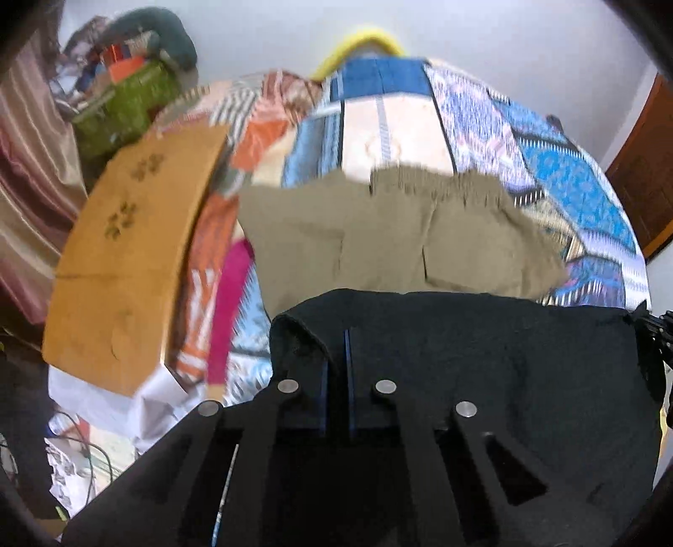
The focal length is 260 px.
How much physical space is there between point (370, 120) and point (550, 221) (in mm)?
312

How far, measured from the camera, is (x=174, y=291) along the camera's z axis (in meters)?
0.271

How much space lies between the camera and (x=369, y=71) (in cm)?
42.8

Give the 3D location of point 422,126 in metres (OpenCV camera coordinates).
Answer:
(0.137, -0.233, 0.350)

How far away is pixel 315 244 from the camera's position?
22.3 centimetres

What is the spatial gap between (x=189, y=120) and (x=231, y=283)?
20.91 inches

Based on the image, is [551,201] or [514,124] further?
[514,124]

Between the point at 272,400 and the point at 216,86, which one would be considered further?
the point at 216,86

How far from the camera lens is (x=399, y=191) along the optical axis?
25.9 cm

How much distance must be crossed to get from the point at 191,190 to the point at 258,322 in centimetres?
26.5

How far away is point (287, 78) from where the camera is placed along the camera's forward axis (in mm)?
561

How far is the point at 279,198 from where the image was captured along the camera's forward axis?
0.793ft

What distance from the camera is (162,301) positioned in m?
0.263

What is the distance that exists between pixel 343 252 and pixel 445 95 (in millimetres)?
396

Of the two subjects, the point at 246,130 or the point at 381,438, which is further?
the point at 246,130

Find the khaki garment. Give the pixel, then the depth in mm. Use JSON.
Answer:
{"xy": [400, 236], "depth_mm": 231}

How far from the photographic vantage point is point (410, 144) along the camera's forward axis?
0.337 m

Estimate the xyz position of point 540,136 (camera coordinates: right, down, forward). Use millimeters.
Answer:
(436, -290, 366)
